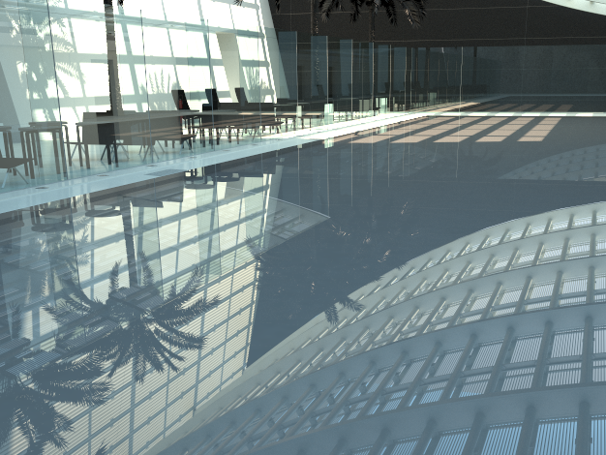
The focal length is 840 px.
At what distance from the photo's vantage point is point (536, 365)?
469 cm

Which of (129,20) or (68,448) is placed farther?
(129,20)

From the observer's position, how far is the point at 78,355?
5.00 m

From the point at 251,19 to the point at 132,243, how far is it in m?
31.8

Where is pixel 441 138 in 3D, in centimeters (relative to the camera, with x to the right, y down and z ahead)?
(366, -227, 2298)

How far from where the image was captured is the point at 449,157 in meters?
17.7

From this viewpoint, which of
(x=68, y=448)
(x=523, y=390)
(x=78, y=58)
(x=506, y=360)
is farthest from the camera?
(x=78, y=58)

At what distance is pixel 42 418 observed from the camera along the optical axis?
402cm

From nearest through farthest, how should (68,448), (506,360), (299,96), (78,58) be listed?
(68,448) < (506,360) < (78,58) < (299,96)

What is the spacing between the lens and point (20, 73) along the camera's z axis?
12.8 m

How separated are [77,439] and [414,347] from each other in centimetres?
216

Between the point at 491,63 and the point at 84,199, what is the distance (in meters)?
28.6

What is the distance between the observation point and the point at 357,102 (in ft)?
99.6

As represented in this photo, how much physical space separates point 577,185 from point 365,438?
10021 mm

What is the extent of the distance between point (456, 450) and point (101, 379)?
6.70ft

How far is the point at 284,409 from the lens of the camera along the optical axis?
4.08 metres

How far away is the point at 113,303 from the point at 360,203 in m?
5.48

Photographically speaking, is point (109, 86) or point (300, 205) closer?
point (300, 205)

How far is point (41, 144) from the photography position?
521 inches

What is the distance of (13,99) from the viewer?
12631 millimetres

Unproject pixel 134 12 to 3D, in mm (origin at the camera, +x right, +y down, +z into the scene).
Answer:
(-2938, -3666, 15866)

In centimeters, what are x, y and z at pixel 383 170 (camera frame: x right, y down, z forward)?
(142, -96, 1521)

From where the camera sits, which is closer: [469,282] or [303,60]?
[469,282]
